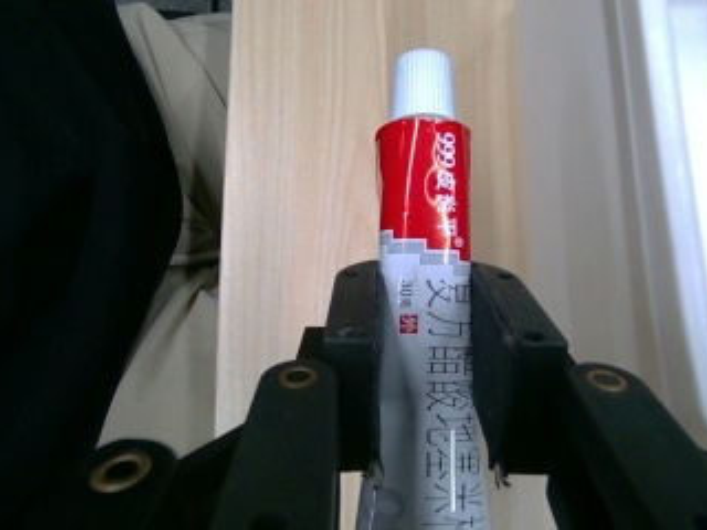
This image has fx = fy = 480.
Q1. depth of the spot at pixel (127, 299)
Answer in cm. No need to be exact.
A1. 28 cm, roughly.

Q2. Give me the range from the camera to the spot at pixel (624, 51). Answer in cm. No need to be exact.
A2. 26 cm or so.

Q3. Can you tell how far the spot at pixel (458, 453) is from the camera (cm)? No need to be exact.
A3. 8 cm, roughly.

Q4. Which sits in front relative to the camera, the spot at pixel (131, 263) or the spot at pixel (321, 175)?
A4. The spot at pixel (321, 175) is in front.

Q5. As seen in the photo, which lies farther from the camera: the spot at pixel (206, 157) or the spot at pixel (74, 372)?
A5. I think the spot at pixel (206, 157).

